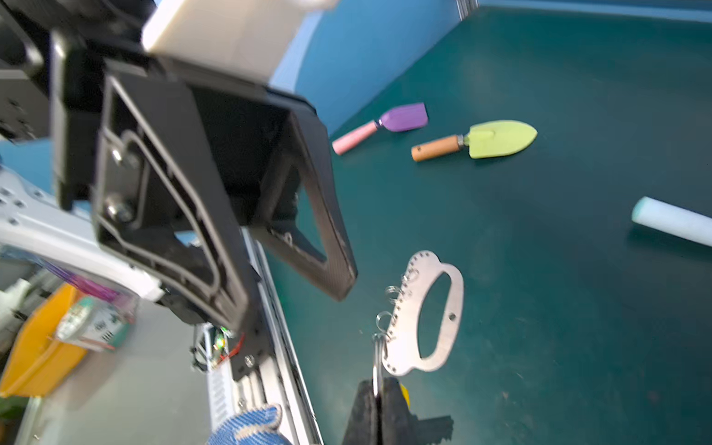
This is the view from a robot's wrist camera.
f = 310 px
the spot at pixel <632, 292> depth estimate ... 0.28 m.
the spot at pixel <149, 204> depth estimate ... 0.12 m.
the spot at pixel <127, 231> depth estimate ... 0.12 m.
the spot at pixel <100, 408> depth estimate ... 0.60 m.
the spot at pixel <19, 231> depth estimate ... 0.33 m.
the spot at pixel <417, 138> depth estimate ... 0.57 m.
